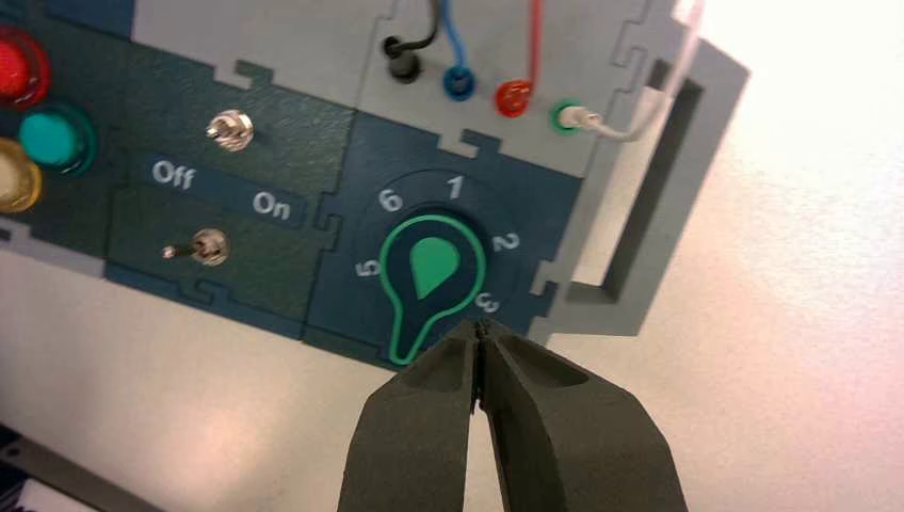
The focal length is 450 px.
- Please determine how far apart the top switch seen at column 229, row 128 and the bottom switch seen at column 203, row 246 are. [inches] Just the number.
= 2.2
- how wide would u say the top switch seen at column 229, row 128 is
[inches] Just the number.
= 0.7
